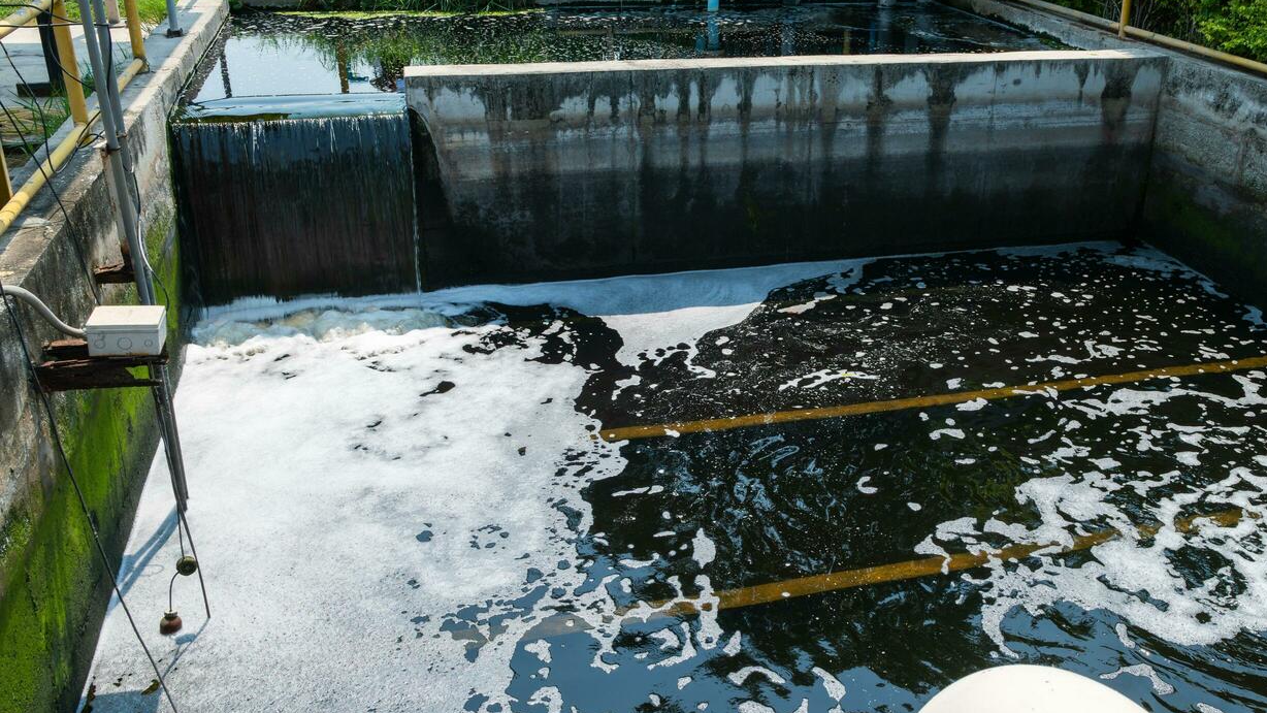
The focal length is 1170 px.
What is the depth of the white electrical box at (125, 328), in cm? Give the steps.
Opposite edges: (84, 330), (167, 330)
Real size: about 35.6 cm
Apparent size = 167 - 84 = 83 px
Distance = focal length * real size / apparent size = 1170 * 35.6 / 83 = 501.8 cm
